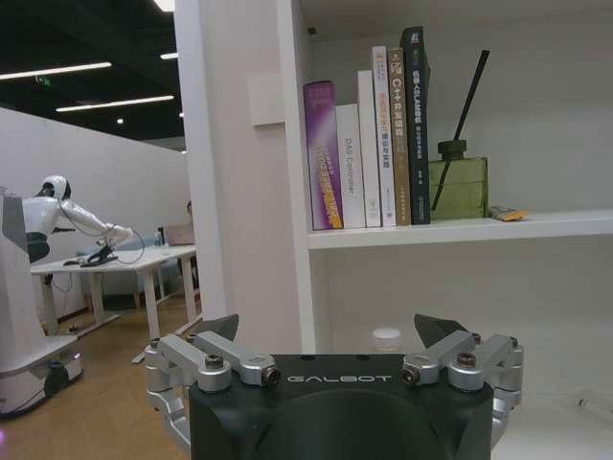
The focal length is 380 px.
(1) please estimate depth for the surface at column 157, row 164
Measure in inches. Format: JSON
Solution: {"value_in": 200.6}
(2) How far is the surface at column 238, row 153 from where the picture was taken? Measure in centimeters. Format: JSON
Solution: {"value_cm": 73.2}
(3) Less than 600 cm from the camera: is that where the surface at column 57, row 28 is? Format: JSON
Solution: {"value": true}
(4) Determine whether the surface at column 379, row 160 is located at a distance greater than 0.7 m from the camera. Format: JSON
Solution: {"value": false}
